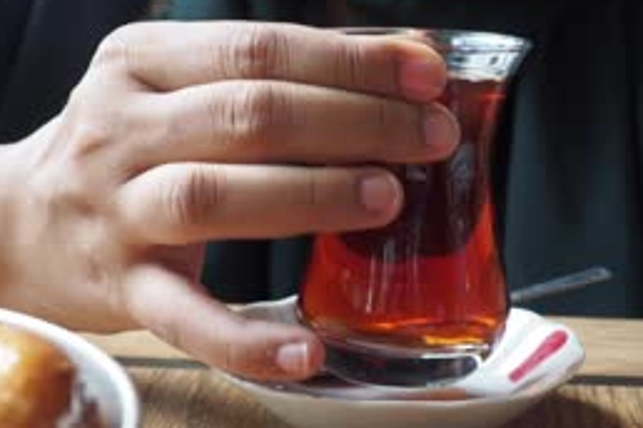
Work out which of the metal spoon at (x=559, y=284) and the clear glass at (x=429, y=245) is closer to the camera.
The clear glass
Does the white dish with red pattern at (x=424, y=409) fall at a range of less than 0.3 metres from the camera?
Nope
Let me check the distance from the clear glass at (x=429, y=245) to the metal spoon at (x=559, y=284). Give it in metres.
0.123 metres
What's the camera-distance offset of the spot at pixel (x=238, y=277) beyond the spot at pixel (x=153, y=245) (metres)?
0.220 metres
Distance of the spot at pixel (x=412, y=145) from camera < 0.89 metres?
Yep
Find the distance between the spot at pixel (x=484, y=409) and the camera. Give it in metres.
0.485 metres
what's the real distance the spot at pixel (x=412, y=145) to the white dish with red pattern at (x=424, y=409)
Give it in metres.
0.069 metres
how far is it the spot at pixel (x=153, y=245) to the spot at pixel (x=484, y=409)
Give it in metres.
0.114 metres
